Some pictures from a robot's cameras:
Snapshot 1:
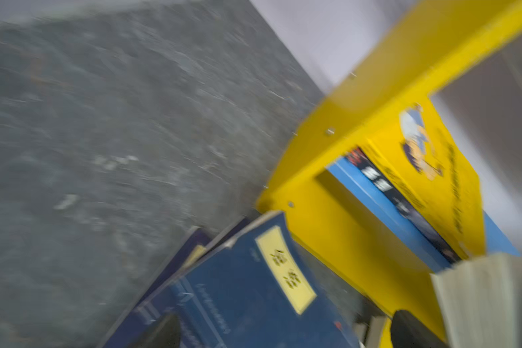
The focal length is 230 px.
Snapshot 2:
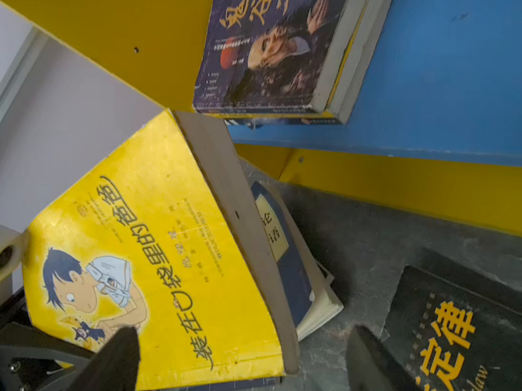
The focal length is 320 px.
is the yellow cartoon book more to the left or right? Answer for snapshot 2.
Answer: left
